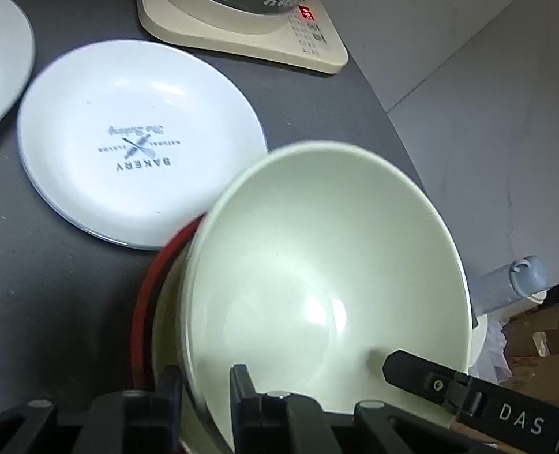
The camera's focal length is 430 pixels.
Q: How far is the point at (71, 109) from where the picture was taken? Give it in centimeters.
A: 27.8
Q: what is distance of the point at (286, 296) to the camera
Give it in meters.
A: 0.220
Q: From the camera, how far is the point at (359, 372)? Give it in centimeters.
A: 22.3
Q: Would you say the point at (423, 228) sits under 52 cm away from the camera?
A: yes
